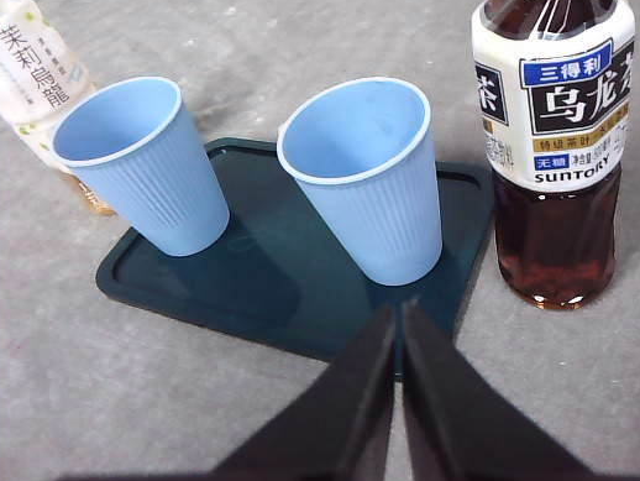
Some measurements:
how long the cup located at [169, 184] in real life About 11.9 cm.
